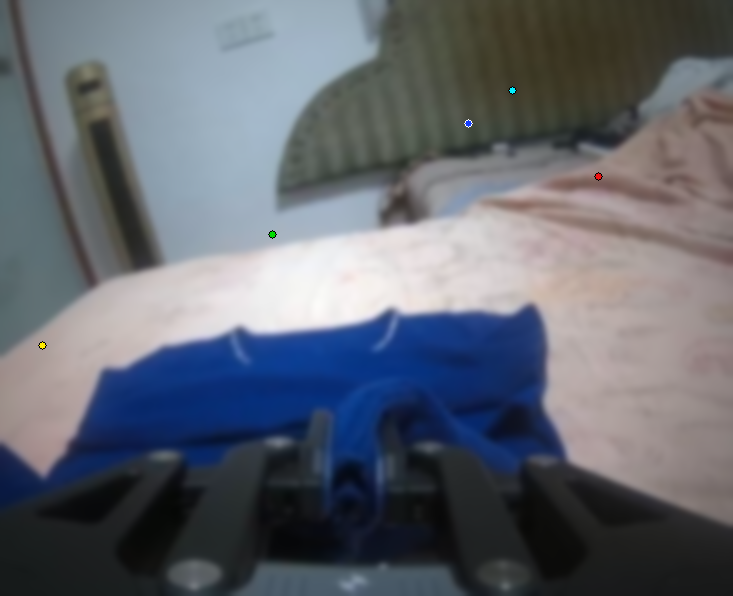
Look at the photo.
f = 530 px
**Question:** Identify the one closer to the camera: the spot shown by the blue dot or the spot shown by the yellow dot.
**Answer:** The spot shown by the yellow dot

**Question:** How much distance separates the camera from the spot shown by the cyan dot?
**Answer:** Roughly 150.1 cm

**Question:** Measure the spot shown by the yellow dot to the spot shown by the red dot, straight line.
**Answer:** Roughly 89.1 cm

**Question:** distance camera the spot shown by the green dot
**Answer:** Roughly 166.5 cm

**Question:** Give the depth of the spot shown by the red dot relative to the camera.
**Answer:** Roughly 73.3 cm

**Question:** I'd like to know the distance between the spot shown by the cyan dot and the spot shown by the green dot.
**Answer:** Roughly 88.4 cm

